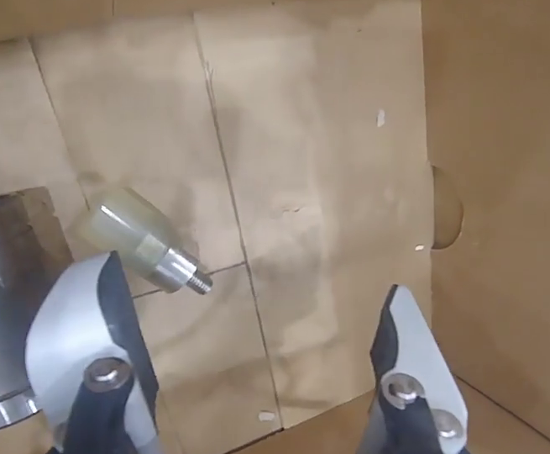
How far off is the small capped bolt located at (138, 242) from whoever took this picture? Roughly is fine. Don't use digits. one hundred seventy millimetres
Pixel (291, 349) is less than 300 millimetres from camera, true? yes
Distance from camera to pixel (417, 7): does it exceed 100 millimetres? yes
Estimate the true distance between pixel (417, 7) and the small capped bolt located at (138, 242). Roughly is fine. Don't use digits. one hundred seventy-four millimetres
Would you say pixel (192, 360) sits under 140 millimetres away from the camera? no
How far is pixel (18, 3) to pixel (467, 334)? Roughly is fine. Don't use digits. two hundred fifty-one millimetres
